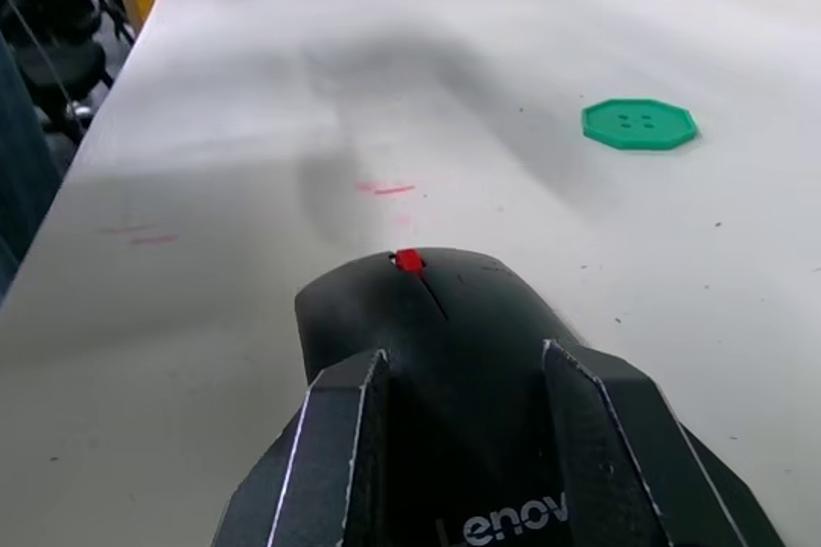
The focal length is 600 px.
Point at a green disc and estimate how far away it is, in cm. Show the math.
Position in the image: (622, 123)
Endpoints: (583, 124), (694, 124)
Apparent span = 694 - 583 = 111 px
Real span: about 4.3 cm
Depth = focal length * real span / apparent span = 600 * 4.3 / 111 = 23.2 cm
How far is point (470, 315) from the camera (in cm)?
11.5
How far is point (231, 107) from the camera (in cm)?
27.1
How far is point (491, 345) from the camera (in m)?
0.104
